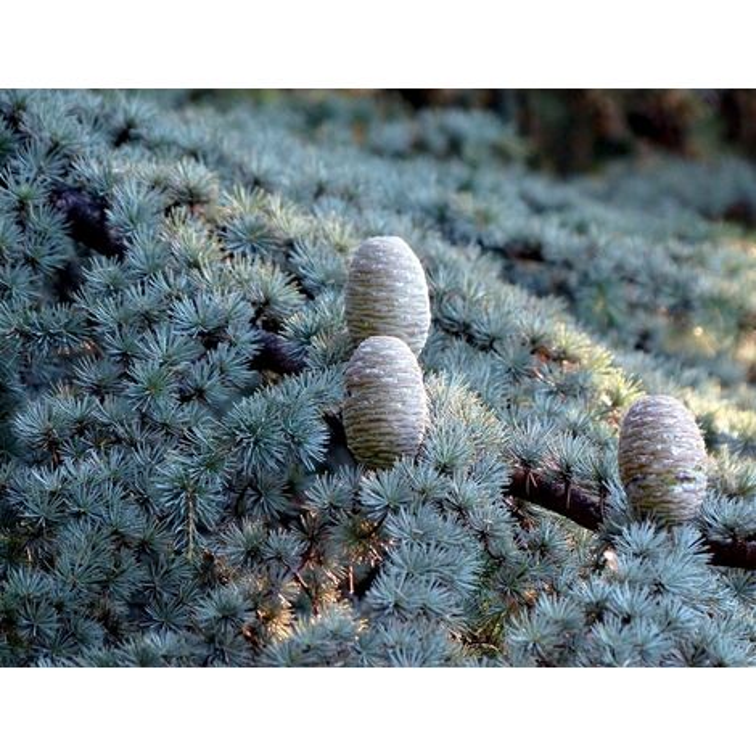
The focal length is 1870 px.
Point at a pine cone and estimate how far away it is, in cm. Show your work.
Pixel: (385, 402)
Opposite edges: (383, 465), (385, 336)
Apparent size = sqrt((385 - 383)^2 + (465 - 336)^2) = 129 px
Actual size: about 7.3 cm
Distance = focal length * actual size / apparent size = 1870 * 7.3 / 129 = 105.8 cm
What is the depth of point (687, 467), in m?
1.06
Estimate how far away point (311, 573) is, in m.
1.06
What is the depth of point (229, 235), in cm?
126.2
